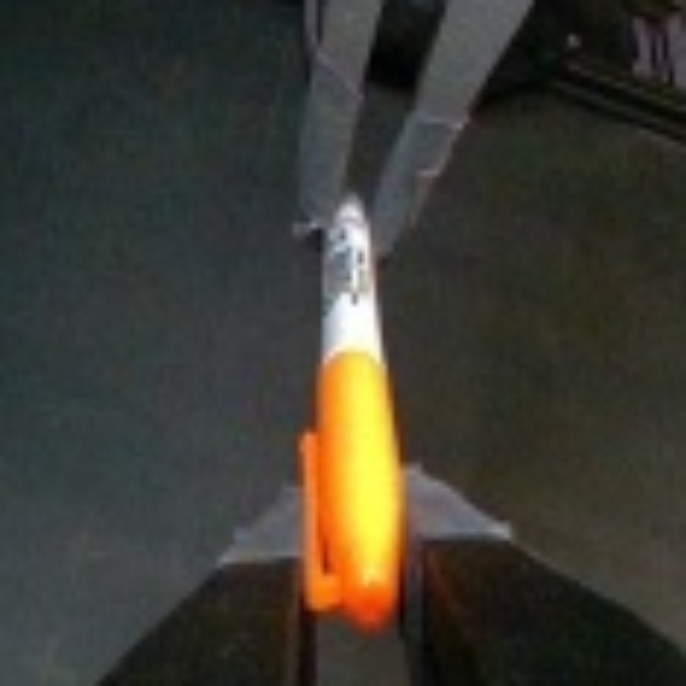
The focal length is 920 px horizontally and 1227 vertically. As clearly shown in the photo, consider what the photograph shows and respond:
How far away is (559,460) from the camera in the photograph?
1.461 feet

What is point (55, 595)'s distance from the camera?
34.0 cm

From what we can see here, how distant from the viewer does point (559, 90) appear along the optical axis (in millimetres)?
634

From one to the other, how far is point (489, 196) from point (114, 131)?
218 millimetres

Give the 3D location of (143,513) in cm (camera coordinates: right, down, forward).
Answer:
(-8.1, 5.2, 36.9)

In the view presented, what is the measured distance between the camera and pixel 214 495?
0.38 meters

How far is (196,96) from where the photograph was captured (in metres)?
0.53

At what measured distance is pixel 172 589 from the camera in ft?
1.16

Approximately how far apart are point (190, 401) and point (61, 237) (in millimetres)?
96

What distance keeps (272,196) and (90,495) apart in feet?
0.59

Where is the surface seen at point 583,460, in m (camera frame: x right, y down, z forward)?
(0.117, 0.043, 0.449)

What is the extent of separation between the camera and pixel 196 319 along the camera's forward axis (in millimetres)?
435

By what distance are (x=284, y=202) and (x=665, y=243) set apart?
24.1 centimetres

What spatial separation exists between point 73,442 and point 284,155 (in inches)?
7.70

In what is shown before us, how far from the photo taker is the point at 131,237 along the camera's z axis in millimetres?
453

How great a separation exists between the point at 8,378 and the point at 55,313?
0.04m

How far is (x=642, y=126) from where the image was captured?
25.16 inches

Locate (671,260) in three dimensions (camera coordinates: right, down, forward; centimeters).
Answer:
(19.8, -3.7, 56.0)
